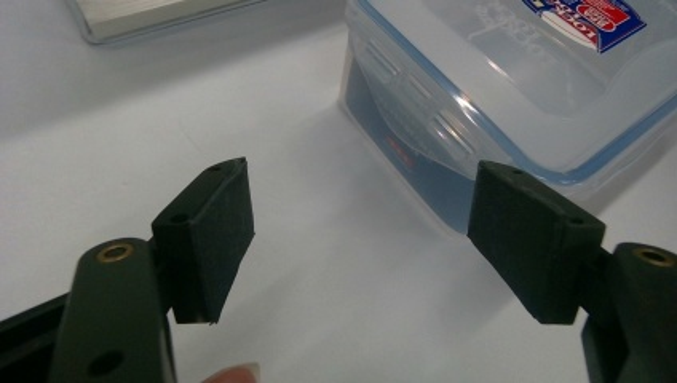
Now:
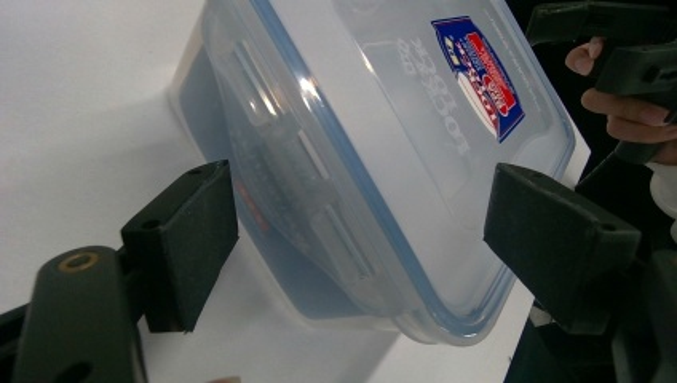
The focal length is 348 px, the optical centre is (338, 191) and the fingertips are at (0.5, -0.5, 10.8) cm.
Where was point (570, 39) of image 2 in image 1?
out of view
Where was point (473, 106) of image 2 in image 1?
[562, 32]
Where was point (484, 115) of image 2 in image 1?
[578, 36]
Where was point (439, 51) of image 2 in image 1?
[520, 2]
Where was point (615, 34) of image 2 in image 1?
out of view
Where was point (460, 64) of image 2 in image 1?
[545, 5]
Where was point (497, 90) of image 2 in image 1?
[598, 13]
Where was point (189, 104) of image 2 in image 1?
[350, 97]
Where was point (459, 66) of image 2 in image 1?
[543, 7]
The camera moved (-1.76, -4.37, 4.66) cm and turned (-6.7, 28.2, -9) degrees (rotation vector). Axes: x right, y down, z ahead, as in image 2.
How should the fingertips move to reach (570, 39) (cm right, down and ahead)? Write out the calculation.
In image 1: out of view, so can't triangulate
Estimated depth ≈ 24.0 cm
Right of the camera ≈ 16.2 cm
Down from the camera ≈ -10.7 cm
From the fingertips = (right, down, depth) - fingertips = (16.2, -10.7, 24.0) - (0.5, -0.5, 10.8) = (15.7, -10.2, 13.2) cm
Between the fingers? no
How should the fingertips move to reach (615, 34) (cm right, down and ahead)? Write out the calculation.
In image 1: out of view, so can't triangulate
Estimated depth ≈ 23.3 cm
Right of the camera ≈ 18.8 cm
Down from the camera ≈ -10.7 cm
From the fingertips = (right, down, depth) - fingertips = (18.8, -10.7, 23.3) - (0.5, -0.5, 10.8) = (18.3, -10.2, 12.5) cm
Between the fingers? no
